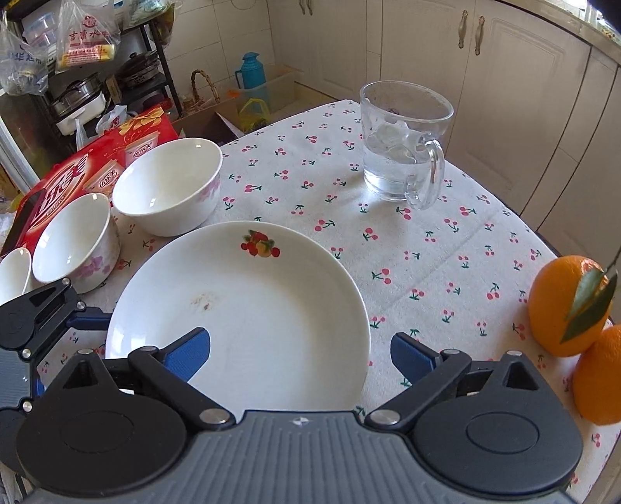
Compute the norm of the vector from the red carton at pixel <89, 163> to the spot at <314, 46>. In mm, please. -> It's about 1256 millimeters.
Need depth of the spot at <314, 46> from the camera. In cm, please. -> Somewhere near 115.2 centimeters.
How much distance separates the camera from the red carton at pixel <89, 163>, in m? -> 0.428 meters or so.
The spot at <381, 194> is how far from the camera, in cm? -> I'd say 26.5 centimeters.
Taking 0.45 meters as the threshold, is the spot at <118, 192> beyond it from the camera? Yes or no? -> no
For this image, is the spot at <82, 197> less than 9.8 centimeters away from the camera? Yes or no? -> no
